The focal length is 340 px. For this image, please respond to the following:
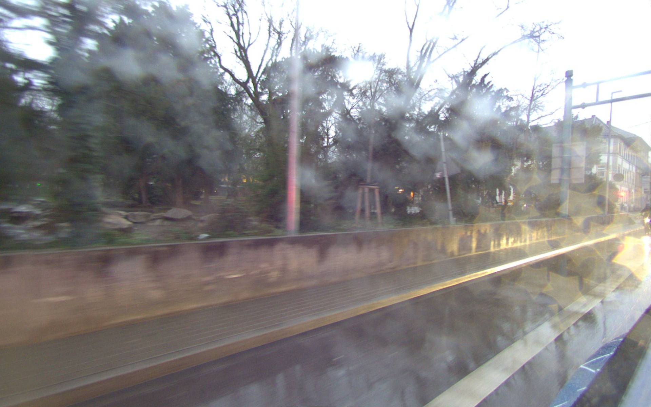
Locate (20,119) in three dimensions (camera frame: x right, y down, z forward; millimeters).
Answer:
(-4410, -1128, 4939)

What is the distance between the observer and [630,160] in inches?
2384

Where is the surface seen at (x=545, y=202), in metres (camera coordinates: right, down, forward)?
(14.38, 0.16, 21.56)

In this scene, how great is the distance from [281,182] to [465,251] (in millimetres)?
5002

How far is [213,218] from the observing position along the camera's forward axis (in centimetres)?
703

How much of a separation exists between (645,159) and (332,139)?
79473 millimetres

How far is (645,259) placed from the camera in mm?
8996

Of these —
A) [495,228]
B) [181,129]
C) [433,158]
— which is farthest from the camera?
[181,129]

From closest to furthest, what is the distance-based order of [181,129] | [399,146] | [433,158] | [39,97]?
[39,97], [433,158], [399,146], [181,129]

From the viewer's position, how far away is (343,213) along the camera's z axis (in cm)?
1700

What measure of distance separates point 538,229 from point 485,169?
424 inches

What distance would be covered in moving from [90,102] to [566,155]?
18842 millimetres

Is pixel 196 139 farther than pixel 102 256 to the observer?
Yes

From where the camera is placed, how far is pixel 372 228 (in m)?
9.95

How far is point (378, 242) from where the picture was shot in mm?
6321

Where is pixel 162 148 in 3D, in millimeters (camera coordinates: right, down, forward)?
(-8358, -2607, 17723)

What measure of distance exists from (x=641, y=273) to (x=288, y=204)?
8.04 m

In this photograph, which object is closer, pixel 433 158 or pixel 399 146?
pixel 433 158

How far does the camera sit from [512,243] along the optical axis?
1024 centimetres

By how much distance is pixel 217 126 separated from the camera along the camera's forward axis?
956 inches

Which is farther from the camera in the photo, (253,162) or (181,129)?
(181,129)

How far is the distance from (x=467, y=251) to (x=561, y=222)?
315 inches

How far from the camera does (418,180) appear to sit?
39.6ft
